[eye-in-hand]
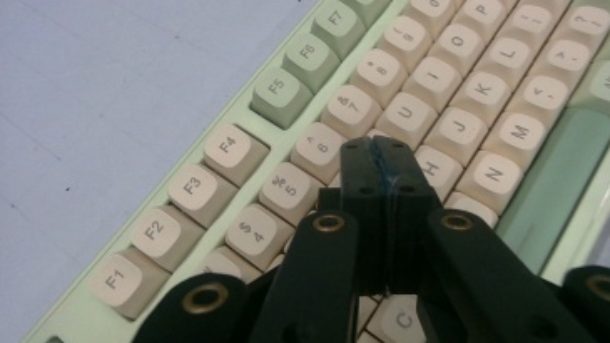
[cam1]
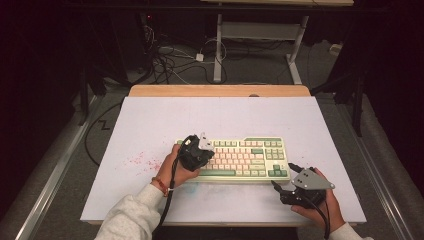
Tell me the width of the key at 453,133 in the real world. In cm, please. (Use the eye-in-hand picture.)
Approximately 1.6cm.
